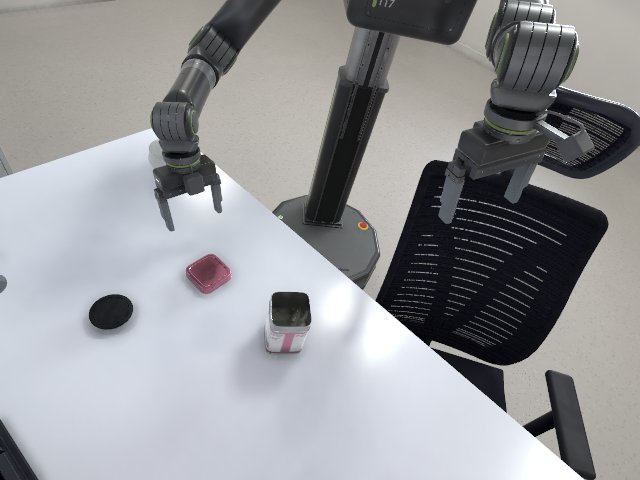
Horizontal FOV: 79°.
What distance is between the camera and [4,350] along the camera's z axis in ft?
2.228

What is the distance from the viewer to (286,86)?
2941mm

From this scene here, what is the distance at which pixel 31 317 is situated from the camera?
0.725m

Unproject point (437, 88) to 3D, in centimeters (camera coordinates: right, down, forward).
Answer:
(103.9, -134.0, 345.4)

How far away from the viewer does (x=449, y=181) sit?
52.2 centimetres

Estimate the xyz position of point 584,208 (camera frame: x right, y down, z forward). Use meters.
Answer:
(0.621, -0.074, 0.917)

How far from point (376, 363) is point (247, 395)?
10.54 inches

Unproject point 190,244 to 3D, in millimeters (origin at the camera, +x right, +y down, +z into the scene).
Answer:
(-300, 10, 905)

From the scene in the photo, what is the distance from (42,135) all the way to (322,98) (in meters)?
1.797

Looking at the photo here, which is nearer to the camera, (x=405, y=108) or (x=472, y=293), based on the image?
(x=472, y=293)

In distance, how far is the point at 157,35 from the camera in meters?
3.041

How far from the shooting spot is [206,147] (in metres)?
2.297

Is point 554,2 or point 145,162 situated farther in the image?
point 554,2

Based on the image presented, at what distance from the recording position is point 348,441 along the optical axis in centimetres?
69.8

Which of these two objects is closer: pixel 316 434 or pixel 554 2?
pixel 316 434

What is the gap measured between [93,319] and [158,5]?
3575 millimetres

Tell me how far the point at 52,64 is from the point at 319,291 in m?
2.675

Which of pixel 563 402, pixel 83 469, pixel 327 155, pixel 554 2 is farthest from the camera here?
pixel 554 2

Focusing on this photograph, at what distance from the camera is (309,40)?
355.5cm

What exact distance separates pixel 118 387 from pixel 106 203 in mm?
455

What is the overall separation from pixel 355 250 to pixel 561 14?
3300 millimetres

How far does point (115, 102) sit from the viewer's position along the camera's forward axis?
2395mm

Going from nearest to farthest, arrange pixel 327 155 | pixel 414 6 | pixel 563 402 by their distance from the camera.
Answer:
pixel 414 6 → pixel 563 402 → pixel 327 155
